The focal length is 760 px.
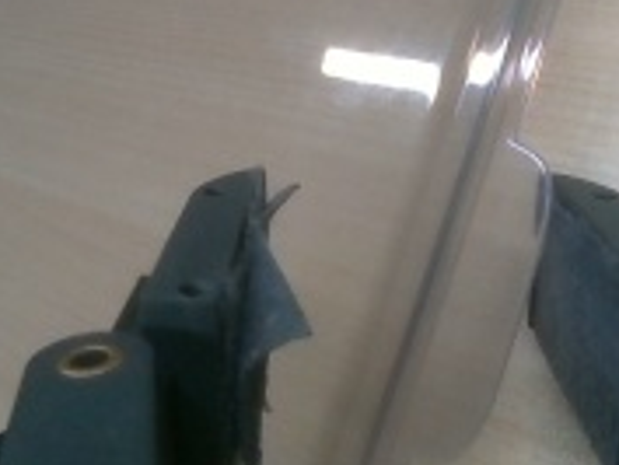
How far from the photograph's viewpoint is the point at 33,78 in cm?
19.9

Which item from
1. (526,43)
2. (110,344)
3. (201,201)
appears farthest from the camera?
(526,43)

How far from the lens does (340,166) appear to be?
0.489 feet

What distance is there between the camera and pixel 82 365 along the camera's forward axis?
7.1 cm

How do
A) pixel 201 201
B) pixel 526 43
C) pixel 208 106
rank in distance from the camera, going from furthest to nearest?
1. pixel 208 106
2. pixel 526 43
3. pixel 201 201

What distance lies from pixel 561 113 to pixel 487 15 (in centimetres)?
2.8

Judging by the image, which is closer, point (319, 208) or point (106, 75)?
point (319, 208)

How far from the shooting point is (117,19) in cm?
19.5

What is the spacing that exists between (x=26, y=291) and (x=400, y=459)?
0.303 ft

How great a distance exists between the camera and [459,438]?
12.0cm

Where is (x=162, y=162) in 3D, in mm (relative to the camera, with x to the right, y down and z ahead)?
(-32, -16, 169)

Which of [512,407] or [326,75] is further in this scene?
[326,75]

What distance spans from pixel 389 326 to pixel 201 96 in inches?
3.13

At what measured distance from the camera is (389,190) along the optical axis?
14.2 cm

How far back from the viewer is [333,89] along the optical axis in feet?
0.52

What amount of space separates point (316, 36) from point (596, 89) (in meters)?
0.06

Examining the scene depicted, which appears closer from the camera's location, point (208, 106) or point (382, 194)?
point (382, 194)

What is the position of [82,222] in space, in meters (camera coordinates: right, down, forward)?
(-0.051, -0.003, 0.171)

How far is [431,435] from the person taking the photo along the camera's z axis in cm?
12.2

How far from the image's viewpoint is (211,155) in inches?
6.44

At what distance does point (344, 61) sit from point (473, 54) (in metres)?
0.03

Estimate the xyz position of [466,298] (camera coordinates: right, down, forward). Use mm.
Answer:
(22, 9, 108)
